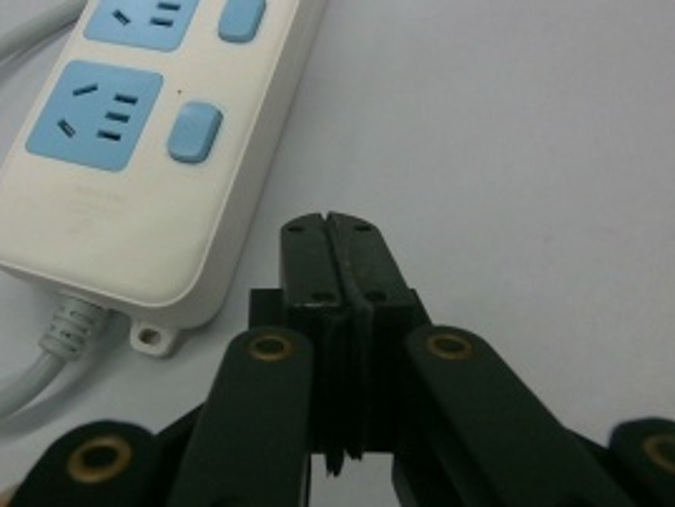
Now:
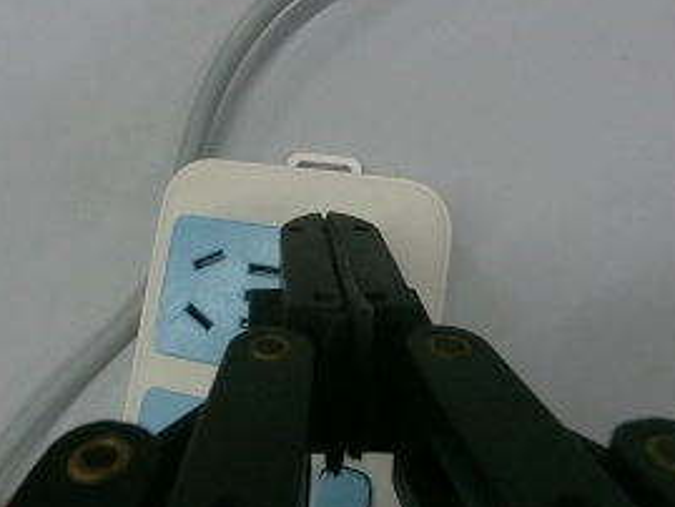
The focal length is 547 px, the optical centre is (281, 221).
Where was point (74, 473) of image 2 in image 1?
on the gripper
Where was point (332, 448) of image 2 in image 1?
on the gripper
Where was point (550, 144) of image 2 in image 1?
out of view
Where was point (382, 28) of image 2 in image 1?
out of view
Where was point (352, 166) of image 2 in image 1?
out of view
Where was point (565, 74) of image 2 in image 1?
out of view
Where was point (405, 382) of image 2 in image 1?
on the gripper
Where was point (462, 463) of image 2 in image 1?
on the gripper
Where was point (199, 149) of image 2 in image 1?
out of view
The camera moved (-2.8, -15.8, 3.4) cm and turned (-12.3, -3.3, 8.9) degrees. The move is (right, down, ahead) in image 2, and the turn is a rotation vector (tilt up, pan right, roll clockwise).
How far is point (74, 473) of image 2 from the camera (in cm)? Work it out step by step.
Match in image 1: it moves with the camera, so can't triangulate
Depth ≈ 5.4 cm
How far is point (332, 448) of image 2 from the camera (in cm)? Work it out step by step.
Match in image 1: it moves with the camera, so can't triangulate
Depth ≈ 8.0 cm
